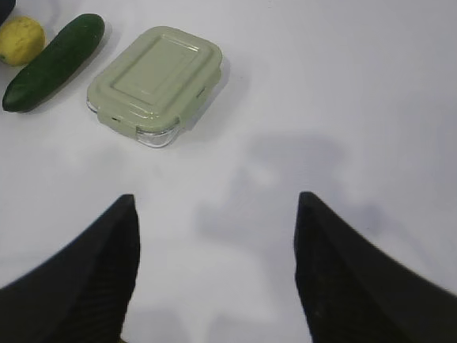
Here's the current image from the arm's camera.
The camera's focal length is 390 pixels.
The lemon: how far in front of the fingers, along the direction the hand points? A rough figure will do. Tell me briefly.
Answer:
Around 38 centimeters to go.
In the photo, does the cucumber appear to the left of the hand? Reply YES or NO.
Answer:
YES.
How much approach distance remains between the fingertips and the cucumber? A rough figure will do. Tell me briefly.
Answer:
Around 38 centimeters to go.
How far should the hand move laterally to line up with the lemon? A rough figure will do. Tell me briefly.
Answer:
I'd say 22 centimeters left.
